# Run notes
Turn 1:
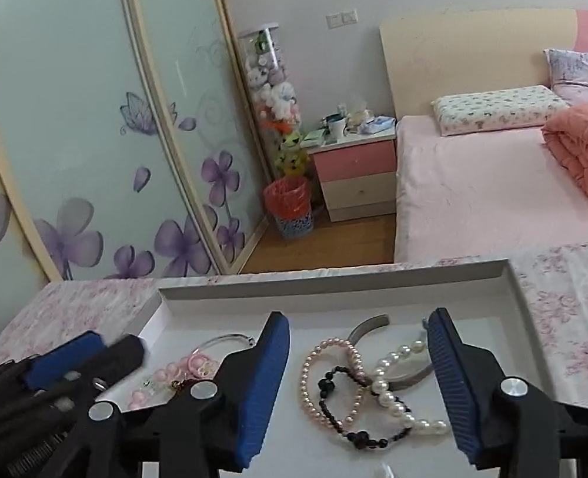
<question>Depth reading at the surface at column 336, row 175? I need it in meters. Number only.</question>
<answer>1.93</answer>
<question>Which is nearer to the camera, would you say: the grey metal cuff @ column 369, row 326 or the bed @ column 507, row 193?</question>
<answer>grey metal cuff</answer>
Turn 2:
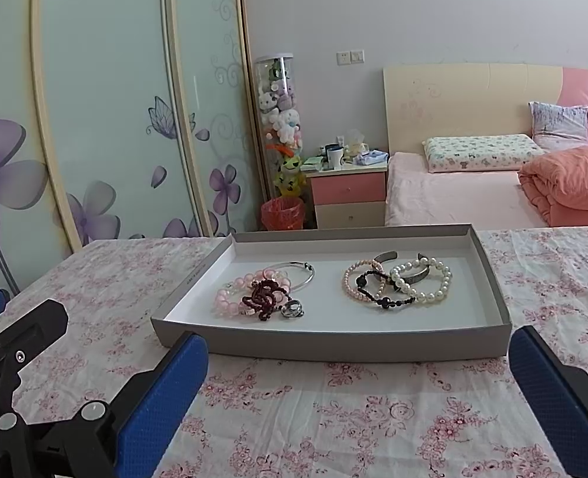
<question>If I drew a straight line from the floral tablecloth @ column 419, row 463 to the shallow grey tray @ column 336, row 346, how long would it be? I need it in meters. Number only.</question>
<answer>0.12</answer>
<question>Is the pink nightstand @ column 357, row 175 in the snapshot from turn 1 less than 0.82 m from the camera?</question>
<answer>No.</answer>
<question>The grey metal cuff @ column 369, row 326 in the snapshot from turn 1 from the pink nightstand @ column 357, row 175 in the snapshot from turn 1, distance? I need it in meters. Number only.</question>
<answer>1.70</answer>
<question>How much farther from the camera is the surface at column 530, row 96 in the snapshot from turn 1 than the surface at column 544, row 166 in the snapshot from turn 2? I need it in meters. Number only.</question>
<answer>0.32</answer>
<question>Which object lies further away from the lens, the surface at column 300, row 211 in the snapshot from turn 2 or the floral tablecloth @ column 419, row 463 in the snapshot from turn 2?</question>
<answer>surface at column 300, row 211 in the snapshot from turn 2</answer>
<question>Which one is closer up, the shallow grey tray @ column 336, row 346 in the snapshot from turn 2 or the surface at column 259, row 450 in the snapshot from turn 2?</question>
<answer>surface at column 259, row 450 in the snapshot from turn 2</answer>
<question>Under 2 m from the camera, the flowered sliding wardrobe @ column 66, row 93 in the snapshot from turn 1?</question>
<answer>Yes.</answer>
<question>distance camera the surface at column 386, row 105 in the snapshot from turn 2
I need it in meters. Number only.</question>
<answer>2.09</answer>
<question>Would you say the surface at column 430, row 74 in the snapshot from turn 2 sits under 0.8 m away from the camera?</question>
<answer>No.</answer>
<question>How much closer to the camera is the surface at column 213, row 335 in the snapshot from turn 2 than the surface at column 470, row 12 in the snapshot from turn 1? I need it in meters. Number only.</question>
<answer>1.20</answer>
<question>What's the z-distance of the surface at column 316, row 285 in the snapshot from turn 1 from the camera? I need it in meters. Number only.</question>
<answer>0.30</answer>
